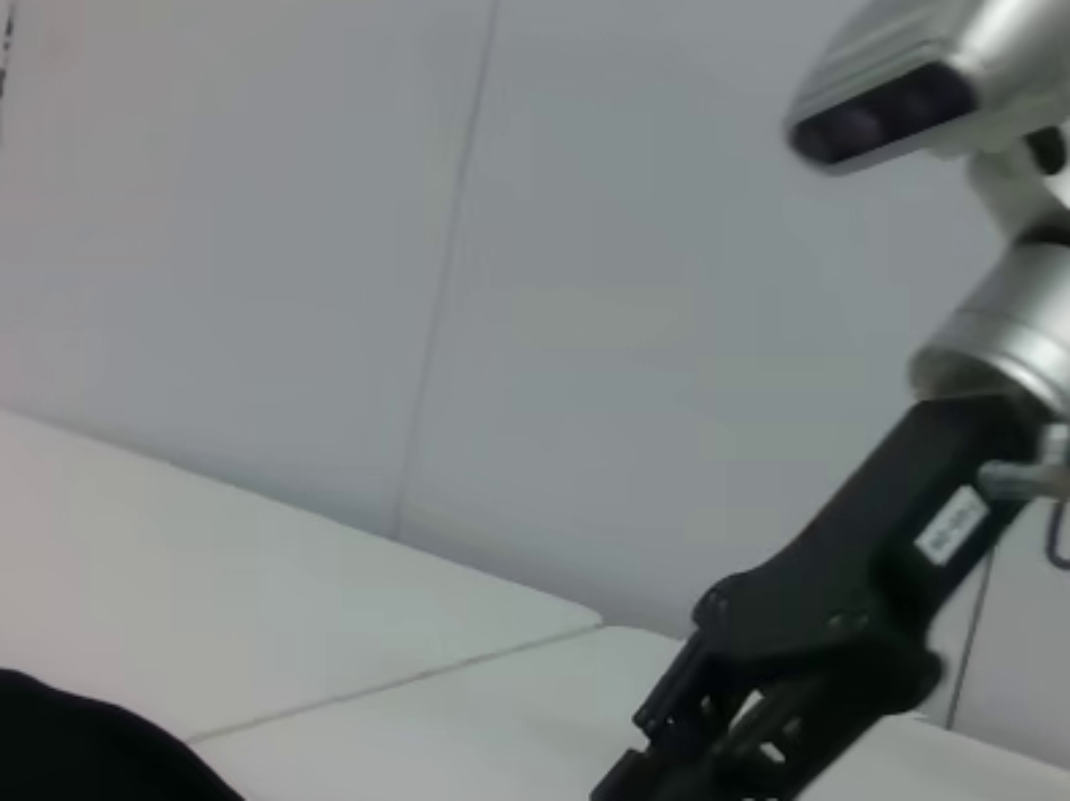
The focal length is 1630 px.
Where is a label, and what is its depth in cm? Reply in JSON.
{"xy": [955, 522], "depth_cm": 46.3}
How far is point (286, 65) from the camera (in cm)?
103.4
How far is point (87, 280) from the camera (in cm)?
111.3
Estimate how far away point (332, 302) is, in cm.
103.0
